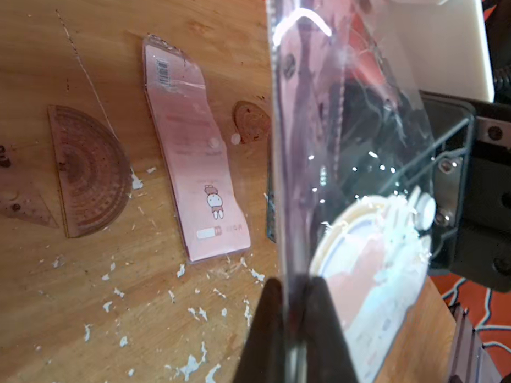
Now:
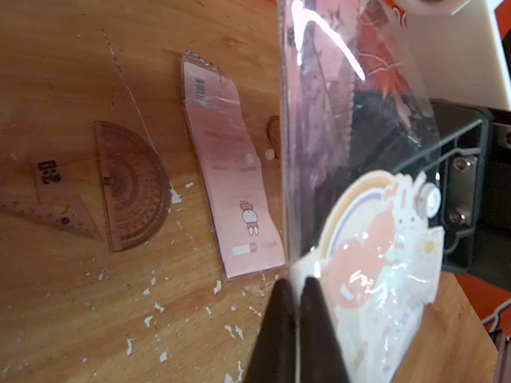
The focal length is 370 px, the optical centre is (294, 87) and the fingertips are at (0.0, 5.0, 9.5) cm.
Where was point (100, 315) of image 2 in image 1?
[55, 302]
